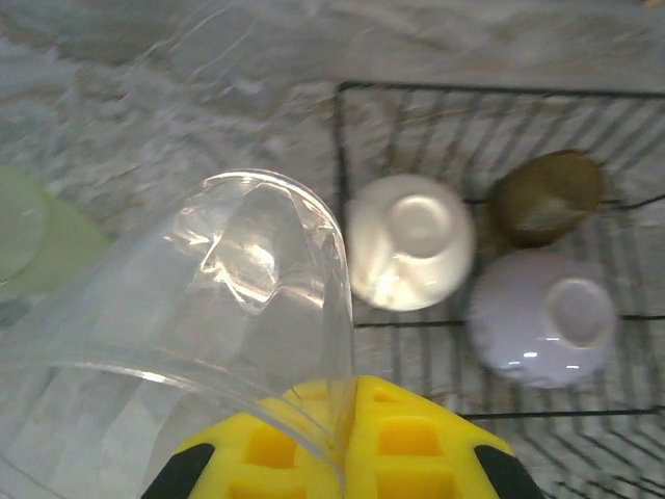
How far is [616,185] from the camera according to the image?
0.413 meters

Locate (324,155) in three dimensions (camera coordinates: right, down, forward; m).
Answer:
(-0.012, -0.091, 0.394)

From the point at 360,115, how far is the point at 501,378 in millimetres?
282

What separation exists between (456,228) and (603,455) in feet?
0.837

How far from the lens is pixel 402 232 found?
0.963 feet

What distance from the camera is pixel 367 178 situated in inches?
15.47

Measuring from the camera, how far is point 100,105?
1.268ft

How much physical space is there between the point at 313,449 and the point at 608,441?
41.2 cm

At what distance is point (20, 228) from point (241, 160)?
0.185 m

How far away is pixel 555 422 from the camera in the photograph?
0.361 metres

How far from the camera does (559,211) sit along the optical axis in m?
0.296

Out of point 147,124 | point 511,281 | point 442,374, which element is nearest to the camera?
point 511,281

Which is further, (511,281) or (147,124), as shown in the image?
(147,124)

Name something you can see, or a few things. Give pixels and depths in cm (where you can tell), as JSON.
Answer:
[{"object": "cream bowl", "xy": [410, 254], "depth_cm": 28.9}, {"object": "clear glass", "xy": [238, 281]}]

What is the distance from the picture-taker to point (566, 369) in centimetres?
29.0

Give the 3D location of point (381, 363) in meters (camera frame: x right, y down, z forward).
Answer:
(0.039, 0.100, 0.360)

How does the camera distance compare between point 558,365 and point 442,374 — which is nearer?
point 558,365

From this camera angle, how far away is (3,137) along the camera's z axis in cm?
37.3
